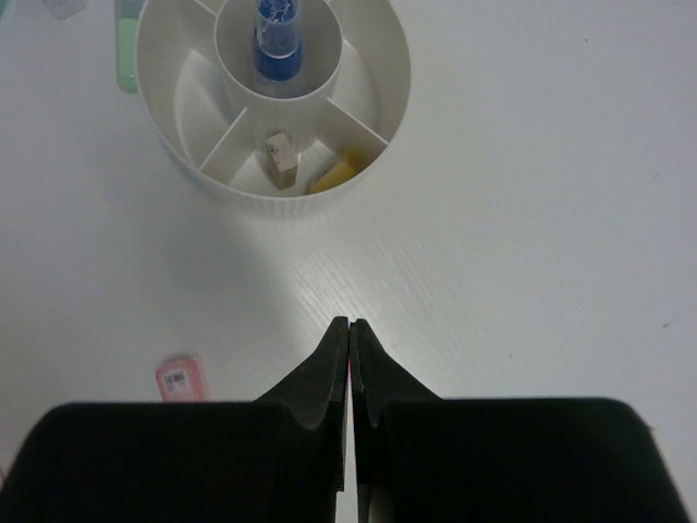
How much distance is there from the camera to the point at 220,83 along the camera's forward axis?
294 mm

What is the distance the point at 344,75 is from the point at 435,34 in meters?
0.085

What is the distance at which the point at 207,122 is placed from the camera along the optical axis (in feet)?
0.963

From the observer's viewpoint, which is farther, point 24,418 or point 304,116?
point 24,418

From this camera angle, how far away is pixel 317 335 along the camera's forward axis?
12.46 inches

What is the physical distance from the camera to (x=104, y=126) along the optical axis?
296 mm

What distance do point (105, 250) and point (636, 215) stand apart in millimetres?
426

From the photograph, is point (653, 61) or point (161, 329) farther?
point (653, 61)

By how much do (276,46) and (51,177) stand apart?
0.674 feet

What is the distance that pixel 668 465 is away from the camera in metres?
0.365

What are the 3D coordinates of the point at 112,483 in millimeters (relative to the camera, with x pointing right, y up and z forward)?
(-17, -15, 30)

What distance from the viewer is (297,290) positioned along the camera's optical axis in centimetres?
31.5

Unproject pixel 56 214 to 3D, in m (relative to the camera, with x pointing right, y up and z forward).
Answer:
(-0.205, 0.036, 0.289)

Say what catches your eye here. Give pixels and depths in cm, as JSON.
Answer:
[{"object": "beige block", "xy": [281, 156], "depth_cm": 24.2}, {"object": "dish", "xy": [370, 143], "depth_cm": 24.5}]

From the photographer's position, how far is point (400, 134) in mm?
335

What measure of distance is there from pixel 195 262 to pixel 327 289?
9.6 centimetres

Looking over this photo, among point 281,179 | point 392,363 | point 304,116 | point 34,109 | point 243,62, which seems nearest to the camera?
point 392,363

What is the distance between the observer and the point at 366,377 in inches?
3.61
